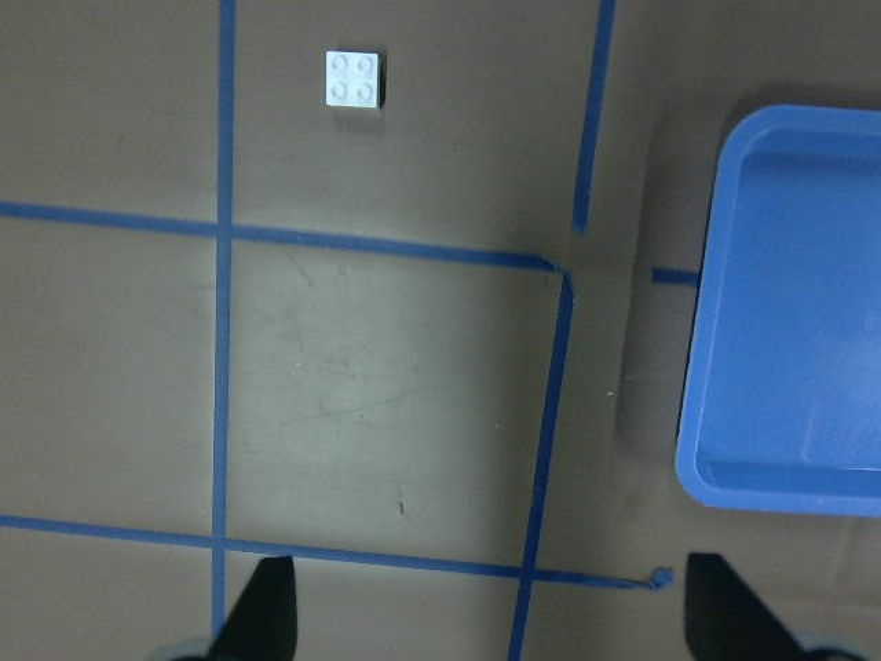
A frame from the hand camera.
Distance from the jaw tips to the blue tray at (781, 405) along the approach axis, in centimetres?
Looks like 30.5 centimetres.

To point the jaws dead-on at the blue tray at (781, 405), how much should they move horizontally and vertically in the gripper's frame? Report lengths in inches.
It's 9.1 inches to the right and 1.2 inches down.

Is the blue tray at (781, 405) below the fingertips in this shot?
No.

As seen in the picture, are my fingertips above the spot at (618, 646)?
Yes.

